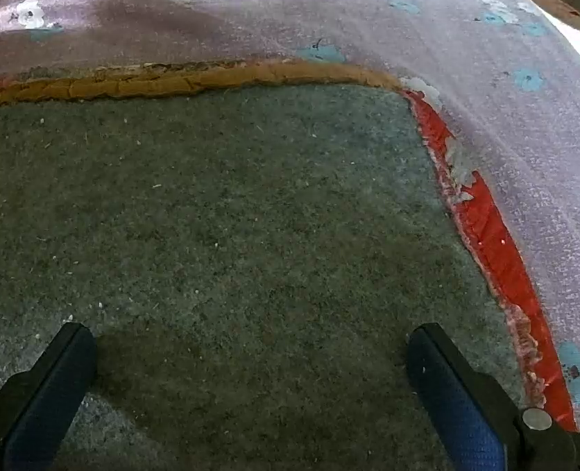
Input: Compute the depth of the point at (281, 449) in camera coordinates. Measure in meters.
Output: Close to 0.100 m.
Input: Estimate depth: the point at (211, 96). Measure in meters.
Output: It's roughly 0.166 m from the lens.
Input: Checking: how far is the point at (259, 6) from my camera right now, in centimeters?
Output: I'd estimate 23.2 cm.
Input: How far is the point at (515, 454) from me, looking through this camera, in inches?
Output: About 2.5 in.
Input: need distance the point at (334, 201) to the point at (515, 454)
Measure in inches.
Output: That's roughly 3.9 in.
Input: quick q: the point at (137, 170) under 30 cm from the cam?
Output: yes
